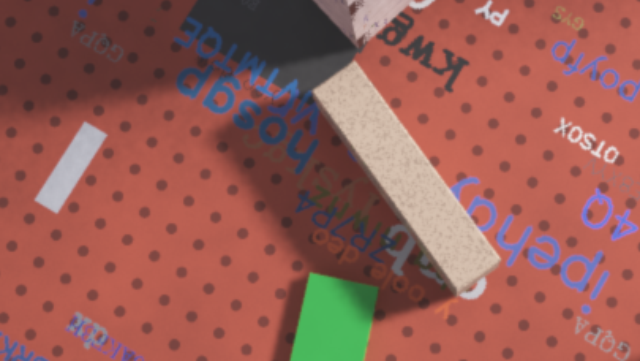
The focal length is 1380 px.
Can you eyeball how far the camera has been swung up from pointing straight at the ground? about 10°
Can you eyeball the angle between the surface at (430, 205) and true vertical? about 90°
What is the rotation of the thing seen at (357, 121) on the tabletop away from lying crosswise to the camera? about 55°
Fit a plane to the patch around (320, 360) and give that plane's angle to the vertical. about 90°
